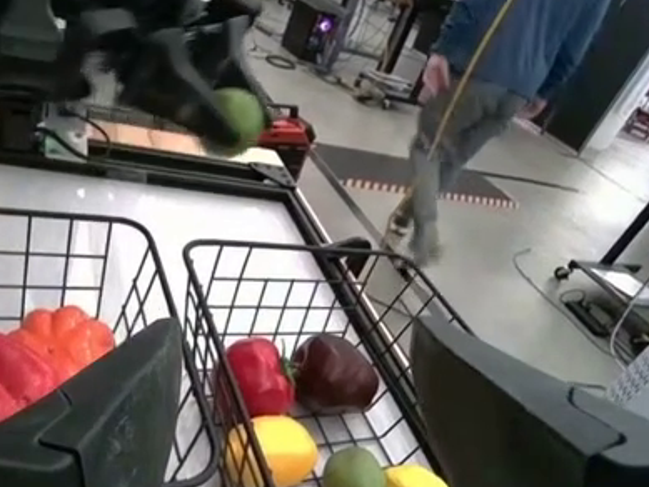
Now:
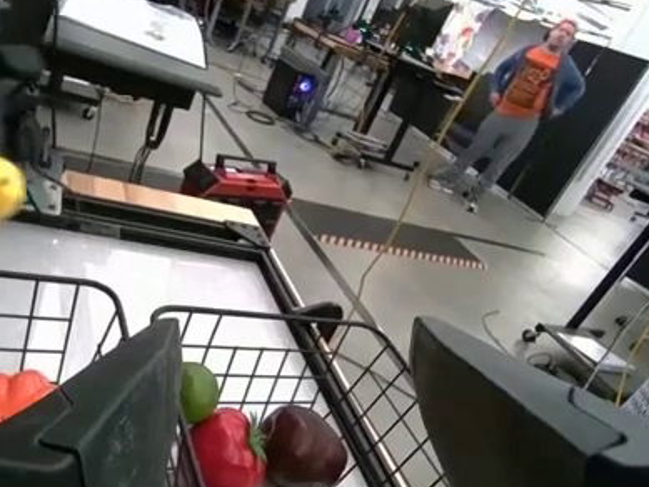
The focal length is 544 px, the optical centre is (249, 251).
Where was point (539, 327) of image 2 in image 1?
[572, 264]
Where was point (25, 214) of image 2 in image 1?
[54, 162]
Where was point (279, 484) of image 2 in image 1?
[313, 409]
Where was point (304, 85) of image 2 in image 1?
[324, 25]
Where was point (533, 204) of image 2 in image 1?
[566, 139]
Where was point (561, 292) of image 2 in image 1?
[595, 228]
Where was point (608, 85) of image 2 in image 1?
out of view
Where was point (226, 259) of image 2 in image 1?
[252, 199]
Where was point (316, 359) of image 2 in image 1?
[344, 290]
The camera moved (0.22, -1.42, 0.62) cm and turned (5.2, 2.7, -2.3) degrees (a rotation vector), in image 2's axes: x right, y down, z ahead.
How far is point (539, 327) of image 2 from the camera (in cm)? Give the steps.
Match in image 1: (572, 264)
Lens distortion: small
Corrected for the turn = (572, 264) rotated by (-5.2, -2.7, 2.3) degrees = (539, 325)
Shift in y = 325 - 327 = -2 px, too small to triangulate
Estimated depth ≈ 315.4 cm
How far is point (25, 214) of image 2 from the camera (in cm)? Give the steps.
Match in image 1: (54, 162)
Lens distortion: small
Corrected for the turn = (54, 162) rotated by (-5.2, -2.7, 2.3) degrees = (30, 203)
Shift in y = 203 - 214 = -11 px
Pixels from centre = 203 - 251 = -48 px
Depth = (focal length · move down - pixels from centre · move ahead) / shift = (544 · (-1.42) - (-48) · 0.62) / (-11) = (-772.48 - (-29.76)) / (-11) = -742.72 / (-11) = 67.5 cm
